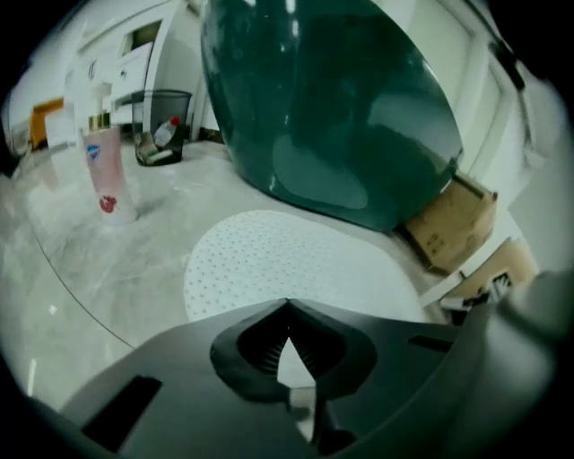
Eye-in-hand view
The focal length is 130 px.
[request] Camera-to-pixel (190, 163) range? Roughly is fine. Use a full sentence.
[reply] In camera coordinates, pixel (190, 163) has a depth of 464mm.
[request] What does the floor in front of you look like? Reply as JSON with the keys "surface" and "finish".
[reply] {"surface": "light grey floor", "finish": "shiny"}
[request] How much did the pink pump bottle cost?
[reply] I can't tell what the pink pump bottle cost from a photo.
[request] I'm trying to tell which is farther from the camera, pixel (288, 230) or the mat at (297, 260). Use a full sentence.
[reply] Comparing pixel (288, 230) with the mat at (297, 260), the object at greater depth is pixel (288, 230).
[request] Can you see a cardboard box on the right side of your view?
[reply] Yes, there is a brown cardboard box on the right.
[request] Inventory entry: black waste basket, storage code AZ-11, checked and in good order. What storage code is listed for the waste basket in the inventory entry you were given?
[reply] The storage code listed for the waste basket is AZ-11.
[request] Which is the far one, pixel (211, 302) or pixel (287, 225)? Use a full sentence.
[reply] Comparing pixel (211, 302) with pixel (287, 225), the object at greater depth is pixel (287, 225).
